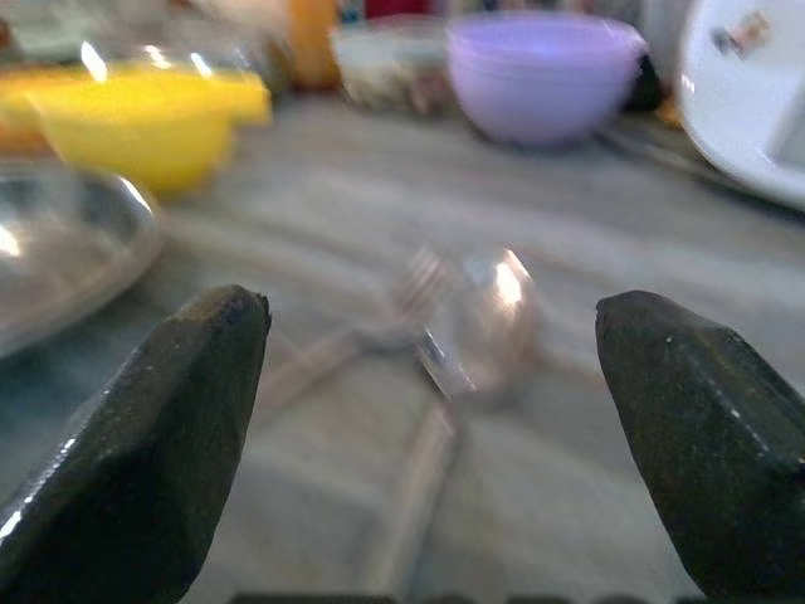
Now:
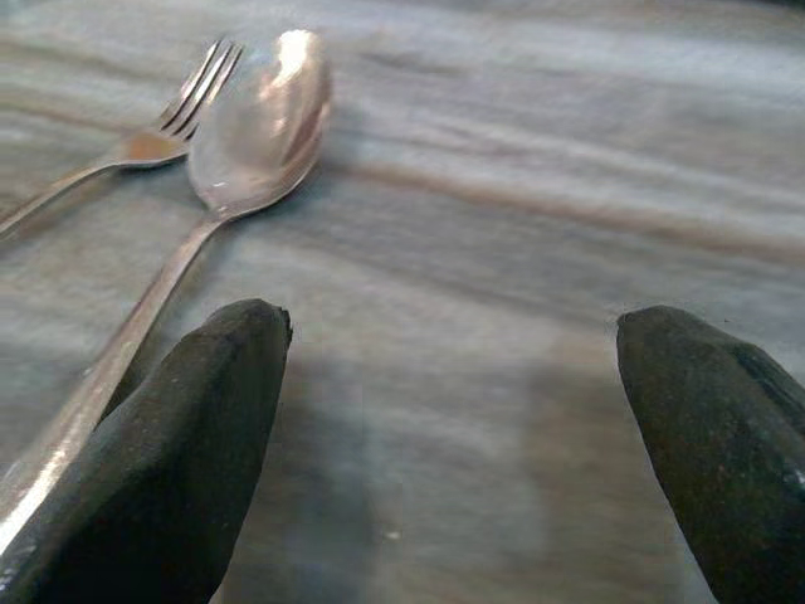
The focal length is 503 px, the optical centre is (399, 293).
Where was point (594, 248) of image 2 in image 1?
hidden
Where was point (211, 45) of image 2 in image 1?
[421, 244]
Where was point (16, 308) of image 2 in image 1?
[309, 456]
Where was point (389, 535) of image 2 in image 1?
out of view
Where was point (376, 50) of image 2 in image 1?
[556, 263]
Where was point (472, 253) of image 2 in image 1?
hidden
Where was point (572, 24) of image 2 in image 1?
[720, 256]
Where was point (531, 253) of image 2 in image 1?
hidden
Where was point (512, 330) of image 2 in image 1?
hidden
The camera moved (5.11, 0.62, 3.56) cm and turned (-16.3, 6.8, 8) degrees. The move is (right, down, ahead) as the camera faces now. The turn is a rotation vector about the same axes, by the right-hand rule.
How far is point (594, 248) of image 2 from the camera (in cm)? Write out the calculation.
Same point in image 1: hidden, so can't triangulate
Depth by eye ≈ 13.6 cm
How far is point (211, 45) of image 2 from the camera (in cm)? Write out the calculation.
Same point in image 1: (421, 244)
Lens distortion: small
Corrected for the turn = (421, 244) rotated by (16.3, -6.8, -8) degrees = (342, 93)
Disparity in x = 342 - 211 = 131 px
Pixels from centre = 342 - 399 = -57 px
Depth = (focal length × move right - pixels from centre × move ahead) / disparity = (503 × 5.11 - (-57) × 3.56) / 131 = (2570.33 - (-202.92)) / 131 = 2773.25 / 131 = 21.2 cm
